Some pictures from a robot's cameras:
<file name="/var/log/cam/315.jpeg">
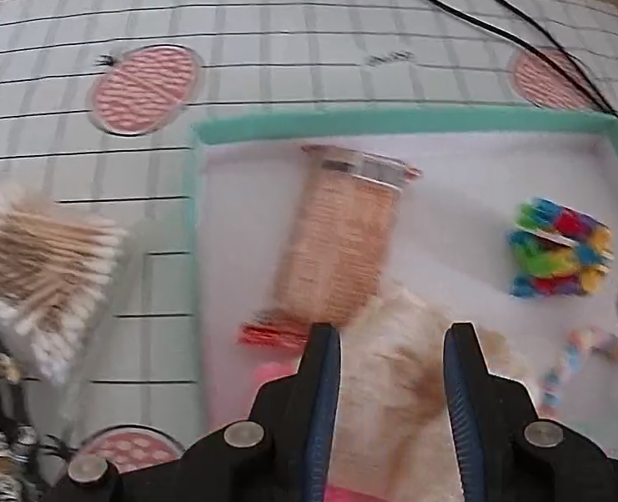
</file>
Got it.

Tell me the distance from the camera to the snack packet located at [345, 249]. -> 0.200 m.
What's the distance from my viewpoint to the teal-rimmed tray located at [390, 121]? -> 0.235 m.
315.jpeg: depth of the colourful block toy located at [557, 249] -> 0.205 m.
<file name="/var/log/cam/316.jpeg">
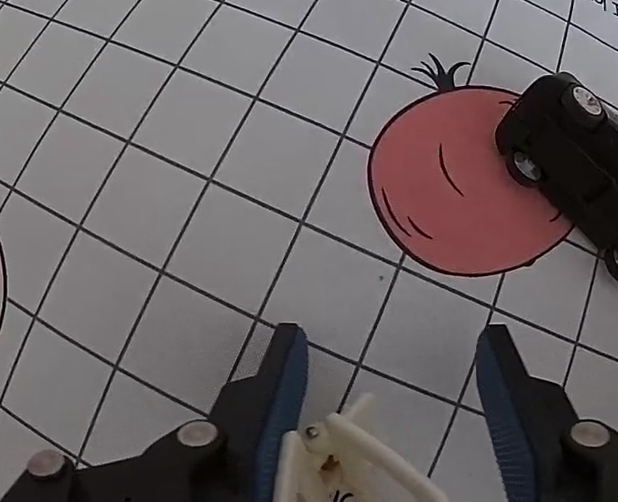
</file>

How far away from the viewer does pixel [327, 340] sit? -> 0.132 m.
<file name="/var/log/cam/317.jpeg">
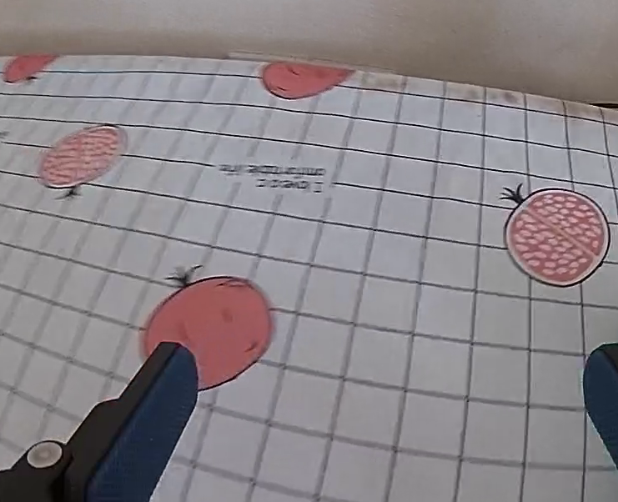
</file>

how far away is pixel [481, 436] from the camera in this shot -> 0.209 m.
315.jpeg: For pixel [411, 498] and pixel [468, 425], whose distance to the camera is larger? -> Pixel [411, 498].
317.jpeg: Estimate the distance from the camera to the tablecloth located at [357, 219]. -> 0.283 m.
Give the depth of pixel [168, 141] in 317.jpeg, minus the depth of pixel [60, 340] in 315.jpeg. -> 0.156 m.
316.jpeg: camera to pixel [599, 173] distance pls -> 0.121 m.
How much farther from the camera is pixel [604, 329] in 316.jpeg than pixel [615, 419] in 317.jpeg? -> 0.048 m.
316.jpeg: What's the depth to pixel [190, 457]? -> 0.075 m.
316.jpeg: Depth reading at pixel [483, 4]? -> 0.161 m.
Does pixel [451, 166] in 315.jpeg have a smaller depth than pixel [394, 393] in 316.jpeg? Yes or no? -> No.
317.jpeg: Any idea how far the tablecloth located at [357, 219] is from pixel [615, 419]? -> 0.207 m.
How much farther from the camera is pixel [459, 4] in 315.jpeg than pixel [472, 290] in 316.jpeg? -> 0.182 m.
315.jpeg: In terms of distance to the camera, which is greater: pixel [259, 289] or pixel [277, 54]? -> Pixel [277, 54].
